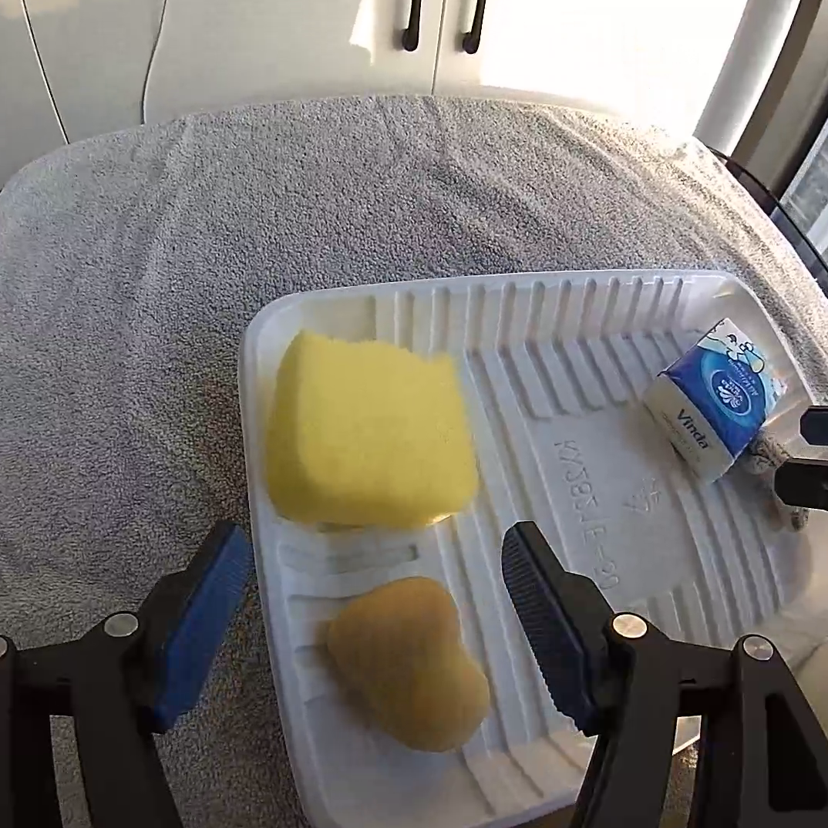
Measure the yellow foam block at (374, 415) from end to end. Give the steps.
Actual size ≈ 6.0 cm
Endpoints: (368, 524), (379, 342)
Size in pixels = √((379 − 368)² + (524 − 342)²) = 182 px
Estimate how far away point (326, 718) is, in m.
0.119
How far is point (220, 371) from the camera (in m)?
0.199
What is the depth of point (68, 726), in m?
0.122
